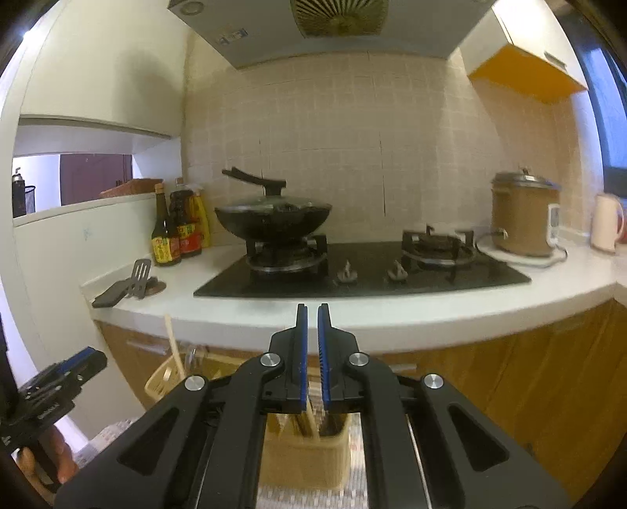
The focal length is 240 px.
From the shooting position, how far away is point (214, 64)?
29.26 inches

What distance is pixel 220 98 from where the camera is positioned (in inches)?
31.07

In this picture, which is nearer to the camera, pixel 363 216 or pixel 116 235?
pixel 116 235

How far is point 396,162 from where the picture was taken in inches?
31.14

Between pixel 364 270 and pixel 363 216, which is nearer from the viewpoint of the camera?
pixel 364 270

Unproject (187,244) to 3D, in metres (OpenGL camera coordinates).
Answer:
(-0.433, 0.036, -0.753)

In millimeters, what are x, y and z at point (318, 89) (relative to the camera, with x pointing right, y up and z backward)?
(20, 619, -748)

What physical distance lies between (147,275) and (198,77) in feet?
2.961

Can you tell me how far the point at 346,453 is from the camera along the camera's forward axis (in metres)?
0.141

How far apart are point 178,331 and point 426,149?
93.3 cm

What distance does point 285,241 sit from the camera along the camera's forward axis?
0.566m

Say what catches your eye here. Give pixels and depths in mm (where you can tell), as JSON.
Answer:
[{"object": "stove", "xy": [361, 269]}, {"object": "lidded wok", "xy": [272, 221], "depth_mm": 489}]

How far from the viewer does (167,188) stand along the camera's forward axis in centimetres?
71.7

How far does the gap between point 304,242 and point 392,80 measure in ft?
2.320

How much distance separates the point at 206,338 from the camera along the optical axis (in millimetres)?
363

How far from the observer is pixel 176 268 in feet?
2.138

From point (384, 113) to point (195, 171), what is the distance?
78.5 centimetres

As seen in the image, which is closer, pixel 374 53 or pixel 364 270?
pixel 364 270
